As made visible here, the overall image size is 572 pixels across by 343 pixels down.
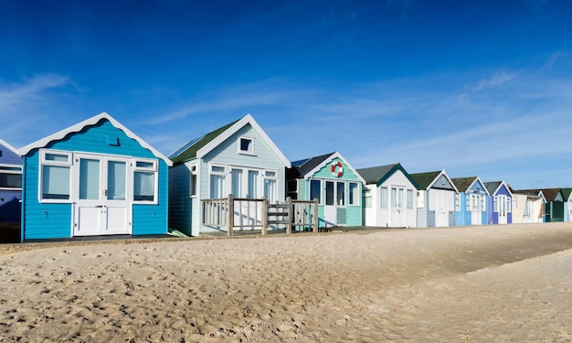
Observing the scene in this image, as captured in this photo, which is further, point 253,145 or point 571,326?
point 253,145

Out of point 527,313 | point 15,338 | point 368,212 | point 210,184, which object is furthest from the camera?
point 368,212

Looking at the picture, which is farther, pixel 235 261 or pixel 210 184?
pixel 210 184

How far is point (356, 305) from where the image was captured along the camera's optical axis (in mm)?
7551

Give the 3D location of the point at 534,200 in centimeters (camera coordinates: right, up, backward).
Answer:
(2546, -299, -4272)

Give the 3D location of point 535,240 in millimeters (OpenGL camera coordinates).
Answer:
(13291, -3645, -22219)

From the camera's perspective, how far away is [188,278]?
8266 millimetres

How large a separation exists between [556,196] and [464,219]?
19.8 metres

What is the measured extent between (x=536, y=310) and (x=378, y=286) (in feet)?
9.63

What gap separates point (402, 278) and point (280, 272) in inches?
116

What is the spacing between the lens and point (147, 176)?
15547mm

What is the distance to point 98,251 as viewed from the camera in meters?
10.2

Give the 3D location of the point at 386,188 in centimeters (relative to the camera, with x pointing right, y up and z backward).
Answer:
(614, -106, -2562)

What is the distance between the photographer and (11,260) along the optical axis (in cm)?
893

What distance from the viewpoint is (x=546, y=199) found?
44.7m

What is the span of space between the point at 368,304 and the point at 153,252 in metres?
5.64

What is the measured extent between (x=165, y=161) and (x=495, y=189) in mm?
29934

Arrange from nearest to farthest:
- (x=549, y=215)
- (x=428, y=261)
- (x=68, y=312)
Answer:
(x=68, y=312), (x=428, y=261), (x=549, y=215)

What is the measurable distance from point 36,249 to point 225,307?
6798 mm

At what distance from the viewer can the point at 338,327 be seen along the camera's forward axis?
6.38 meters

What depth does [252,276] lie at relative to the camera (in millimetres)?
8945

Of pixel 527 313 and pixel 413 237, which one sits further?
pixel 413 237

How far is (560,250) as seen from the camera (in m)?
18.3
